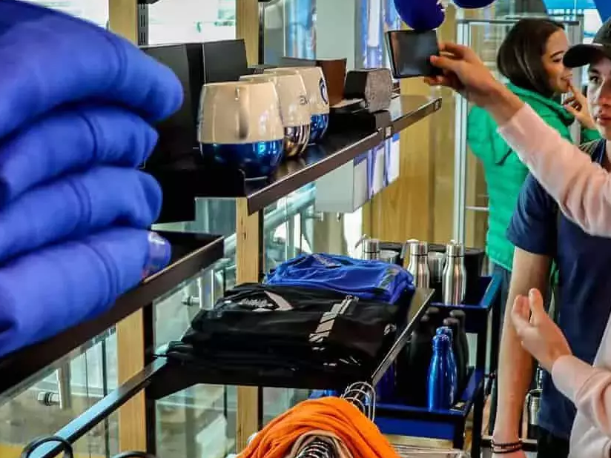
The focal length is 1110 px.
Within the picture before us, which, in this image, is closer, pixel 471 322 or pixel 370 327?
pixel 370 327

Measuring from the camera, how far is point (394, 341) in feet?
7.03

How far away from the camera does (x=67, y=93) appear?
0.83m

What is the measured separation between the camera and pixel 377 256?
3.65 meters

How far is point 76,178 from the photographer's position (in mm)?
889

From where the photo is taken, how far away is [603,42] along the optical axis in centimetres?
296

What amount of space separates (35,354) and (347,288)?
156 centimetres

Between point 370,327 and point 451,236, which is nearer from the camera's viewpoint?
point 370,327

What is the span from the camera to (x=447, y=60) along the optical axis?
2274 mm

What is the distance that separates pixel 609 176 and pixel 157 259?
161 cm

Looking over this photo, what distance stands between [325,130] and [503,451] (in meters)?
1.07

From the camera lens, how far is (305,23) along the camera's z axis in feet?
13.7

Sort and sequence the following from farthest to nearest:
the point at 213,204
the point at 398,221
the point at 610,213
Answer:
1. the point at 398,221
2. the point at 213,204
3. the point at 610,213

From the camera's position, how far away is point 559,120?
13.4 ft

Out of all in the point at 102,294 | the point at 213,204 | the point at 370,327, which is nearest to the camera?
the point at 102,294

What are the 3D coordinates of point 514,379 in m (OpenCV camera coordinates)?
(0.49, 0.36, 2.67)

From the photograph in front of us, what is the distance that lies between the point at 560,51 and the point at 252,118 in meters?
2.90

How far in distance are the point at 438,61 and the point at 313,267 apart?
56cm

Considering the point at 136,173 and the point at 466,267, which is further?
the point at 466,267

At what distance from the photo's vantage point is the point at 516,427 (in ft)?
8.80

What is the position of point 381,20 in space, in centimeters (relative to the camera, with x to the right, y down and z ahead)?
(33, -92, 496)

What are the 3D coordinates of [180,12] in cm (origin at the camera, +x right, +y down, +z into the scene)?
(-32, -55, 282)

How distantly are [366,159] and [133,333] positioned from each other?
2.10 meters
